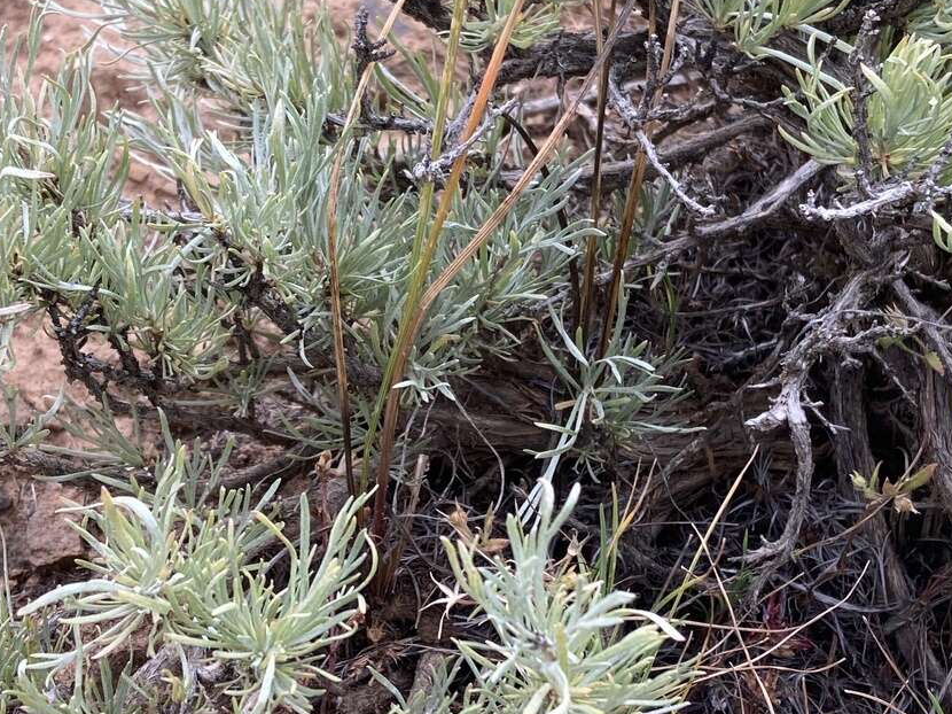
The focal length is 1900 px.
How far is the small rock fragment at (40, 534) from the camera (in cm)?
53.8
